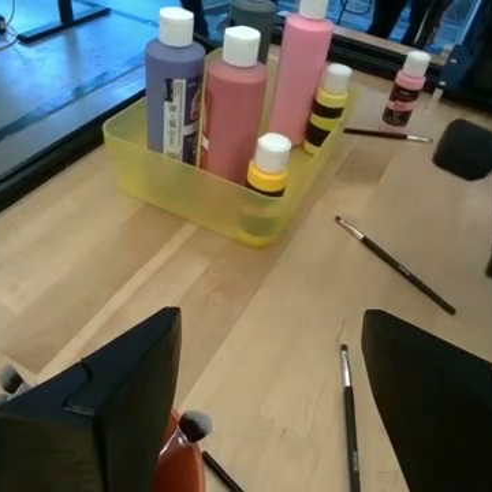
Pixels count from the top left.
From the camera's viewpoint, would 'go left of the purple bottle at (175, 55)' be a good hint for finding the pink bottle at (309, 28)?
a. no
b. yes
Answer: a
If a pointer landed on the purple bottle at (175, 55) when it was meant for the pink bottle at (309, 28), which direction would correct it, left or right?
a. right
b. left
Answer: a
